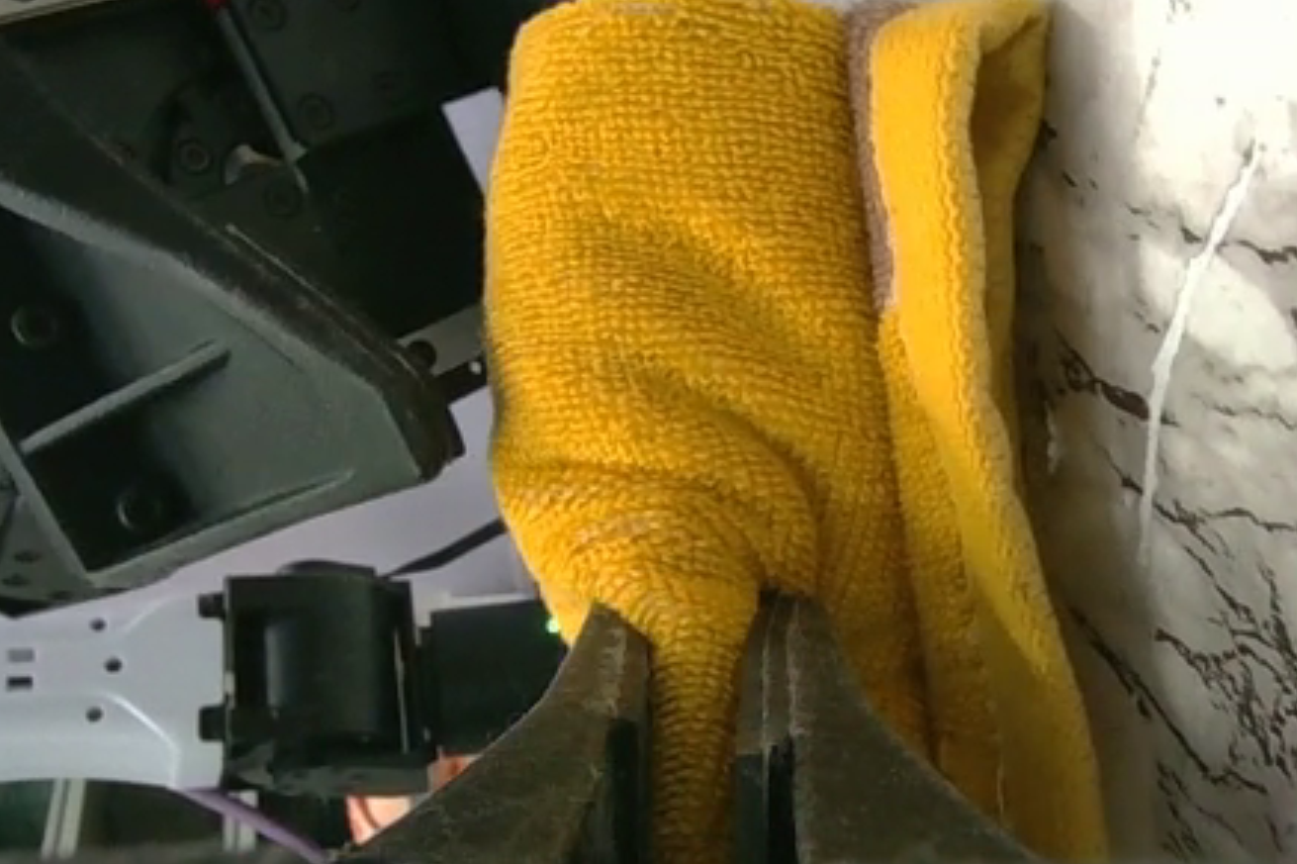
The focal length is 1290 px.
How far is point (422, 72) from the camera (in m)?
0.234
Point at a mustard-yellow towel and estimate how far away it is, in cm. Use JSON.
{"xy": [749, 241], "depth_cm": 14.0}
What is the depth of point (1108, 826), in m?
0.140
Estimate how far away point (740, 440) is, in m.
0.137
